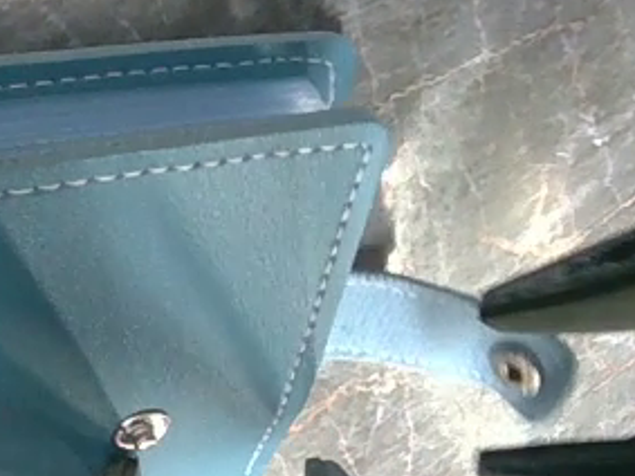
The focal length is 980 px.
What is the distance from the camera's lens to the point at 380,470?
22.2 centimetres

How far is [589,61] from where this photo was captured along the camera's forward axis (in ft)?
0.581

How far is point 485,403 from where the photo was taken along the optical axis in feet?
0.757

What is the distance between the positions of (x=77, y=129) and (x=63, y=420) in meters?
0.040

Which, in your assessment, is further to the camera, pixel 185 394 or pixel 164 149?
pixel 185 394

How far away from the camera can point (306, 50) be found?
13.4cm

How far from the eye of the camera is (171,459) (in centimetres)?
14.6

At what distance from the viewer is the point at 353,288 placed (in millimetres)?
164

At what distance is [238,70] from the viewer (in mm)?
129

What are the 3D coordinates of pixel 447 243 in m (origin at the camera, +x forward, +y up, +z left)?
(0.185, -0.001, -0.024)

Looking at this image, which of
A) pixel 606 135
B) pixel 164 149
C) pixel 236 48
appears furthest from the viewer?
pixel 606 135

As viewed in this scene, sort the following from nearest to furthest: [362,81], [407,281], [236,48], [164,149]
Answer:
[164,149] → [236,48] → [362,81] → [407,281]

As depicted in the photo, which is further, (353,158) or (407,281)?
(407,281)

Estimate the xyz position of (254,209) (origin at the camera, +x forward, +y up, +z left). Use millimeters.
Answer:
(118, 3, 8)

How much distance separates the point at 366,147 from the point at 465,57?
46 millimetres

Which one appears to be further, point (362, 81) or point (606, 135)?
point (606, 135)

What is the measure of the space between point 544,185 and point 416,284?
36 millimetres

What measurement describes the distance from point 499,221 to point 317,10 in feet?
0.226

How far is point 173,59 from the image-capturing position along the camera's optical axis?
123 millimetres

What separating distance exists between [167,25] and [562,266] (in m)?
0.068

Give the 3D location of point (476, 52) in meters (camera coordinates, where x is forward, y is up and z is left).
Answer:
(0.160, 0.028, -0.024)

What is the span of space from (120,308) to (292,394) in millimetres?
39

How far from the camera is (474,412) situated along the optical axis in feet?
0.755
